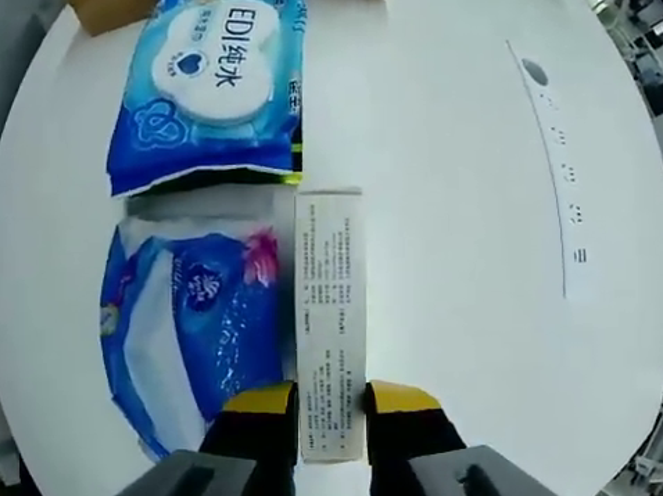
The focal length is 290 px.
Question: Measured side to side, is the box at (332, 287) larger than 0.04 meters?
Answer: no

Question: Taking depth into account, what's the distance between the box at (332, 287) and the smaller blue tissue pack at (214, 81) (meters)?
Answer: 0.125 meters

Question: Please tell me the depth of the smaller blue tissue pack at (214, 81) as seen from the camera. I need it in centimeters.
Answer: 12.8 centimeters

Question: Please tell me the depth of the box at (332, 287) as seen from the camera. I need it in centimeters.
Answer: 11.3 centimeters

